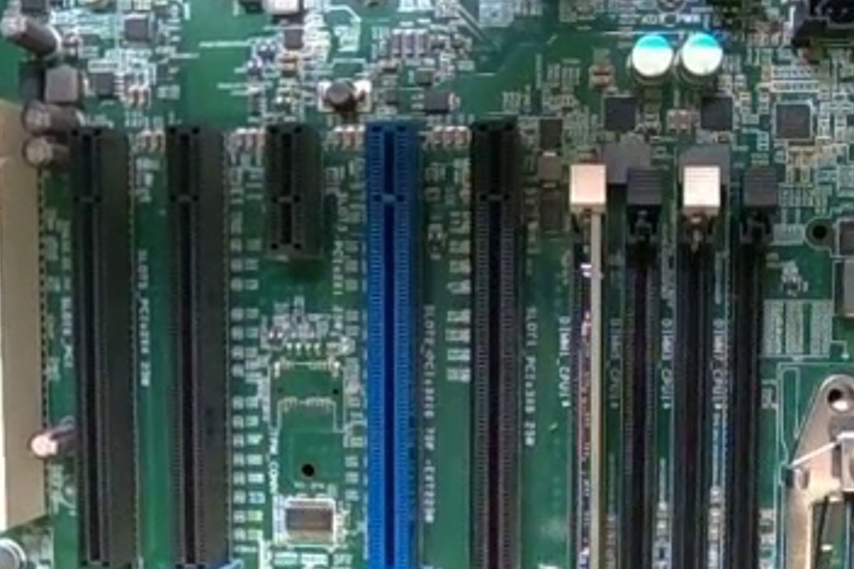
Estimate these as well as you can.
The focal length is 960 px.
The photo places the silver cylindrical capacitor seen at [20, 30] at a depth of 7 inches.
